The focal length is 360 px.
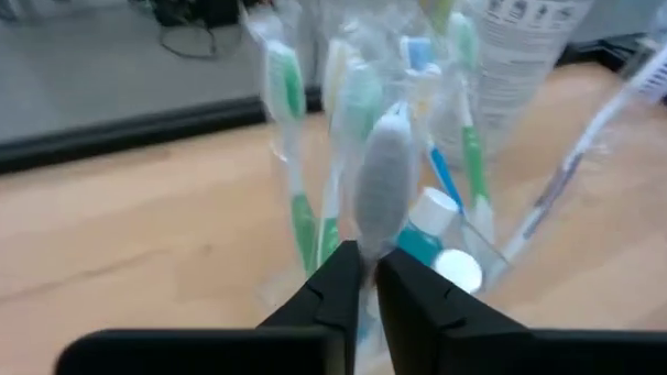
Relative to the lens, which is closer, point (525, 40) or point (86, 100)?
point (525, 40)

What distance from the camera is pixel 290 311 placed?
0.064m

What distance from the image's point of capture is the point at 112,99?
5.402ft

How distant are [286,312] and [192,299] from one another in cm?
20.5

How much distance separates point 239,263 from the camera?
0.860ft

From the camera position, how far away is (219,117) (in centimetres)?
34.6

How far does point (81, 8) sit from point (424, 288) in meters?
2.843

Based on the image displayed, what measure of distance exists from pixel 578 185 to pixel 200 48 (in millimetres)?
2069

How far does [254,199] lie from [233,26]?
7.269 ft

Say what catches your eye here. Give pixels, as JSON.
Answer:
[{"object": "wrapped toothbrush", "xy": [381, 177]}]

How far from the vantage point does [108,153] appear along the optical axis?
316 millimetres

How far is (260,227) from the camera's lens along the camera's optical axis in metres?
0.285

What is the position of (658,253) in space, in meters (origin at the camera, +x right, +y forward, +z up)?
(0.287, 0.313, -0.058)

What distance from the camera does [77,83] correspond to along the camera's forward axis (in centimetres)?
169.8

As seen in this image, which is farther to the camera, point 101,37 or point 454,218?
point 101,37

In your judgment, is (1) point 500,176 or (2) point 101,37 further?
(2) point 101,37

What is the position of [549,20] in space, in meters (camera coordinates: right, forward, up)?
(0.145, 0.239, 0.112)

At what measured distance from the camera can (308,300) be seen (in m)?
0.068
